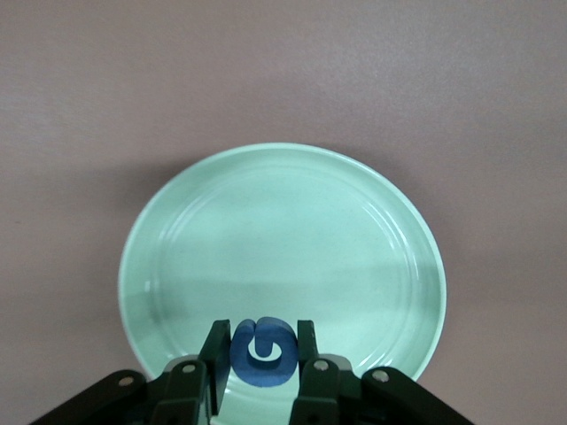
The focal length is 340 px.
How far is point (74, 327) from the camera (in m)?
0.25
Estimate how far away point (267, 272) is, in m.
0.23
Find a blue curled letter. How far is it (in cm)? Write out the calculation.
Location: (270, 331)
Edge pixels: (264, 317), (264, 386)
Span in the image = 386 - 317 = 69 px
Real span ≈ 2.9 cm
Distance from the camera = focal length · real span / span in the image = 340 · 2.9 / 69 = 14.3 cm
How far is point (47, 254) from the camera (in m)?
0.23
